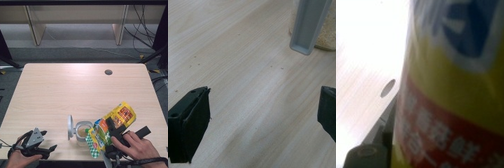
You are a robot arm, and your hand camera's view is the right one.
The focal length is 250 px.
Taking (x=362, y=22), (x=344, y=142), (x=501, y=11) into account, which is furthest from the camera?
(x=344, y=142)

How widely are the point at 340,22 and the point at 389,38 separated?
0.456 ft

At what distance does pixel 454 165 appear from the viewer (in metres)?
0.057

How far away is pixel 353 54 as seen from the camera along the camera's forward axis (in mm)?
340

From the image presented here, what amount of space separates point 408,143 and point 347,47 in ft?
0.898

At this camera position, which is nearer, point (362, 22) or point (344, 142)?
point (362, 22)

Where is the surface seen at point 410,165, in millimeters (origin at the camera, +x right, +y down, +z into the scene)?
(-2, 22, 64)

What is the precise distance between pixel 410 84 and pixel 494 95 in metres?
0.022

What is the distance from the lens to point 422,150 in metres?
0.061

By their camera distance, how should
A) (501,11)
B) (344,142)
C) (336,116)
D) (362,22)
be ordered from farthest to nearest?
(344,142) > (336,116) > (362,22) > (501,11)

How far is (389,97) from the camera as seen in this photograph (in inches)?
23.50

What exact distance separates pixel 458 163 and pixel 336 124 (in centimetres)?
40.2

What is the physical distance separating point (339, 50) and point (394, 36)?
0.130 metres

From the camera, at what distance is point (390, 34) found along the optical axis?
0.399m

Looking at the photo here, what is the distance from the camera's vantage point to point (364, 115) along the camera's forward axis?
1.708 ft

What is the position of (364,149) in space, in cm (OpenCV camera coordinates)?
(-1.9, 2.3, 8.4)

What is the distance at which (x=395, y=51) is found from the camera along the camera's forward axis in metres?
0.461

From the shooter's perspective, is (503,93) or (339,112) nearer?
(503,93)

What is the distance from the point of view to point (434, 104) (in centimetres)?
5.7

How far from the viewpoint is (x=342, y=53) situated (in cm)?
31.3

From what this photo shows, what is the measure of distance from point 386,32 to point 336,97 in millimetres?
123

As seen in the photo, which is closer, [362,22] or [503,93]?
[503,93]

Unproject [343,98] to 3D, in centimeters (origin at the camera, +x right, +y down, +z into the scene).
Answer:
(-12.0, 2.4, 39.0)
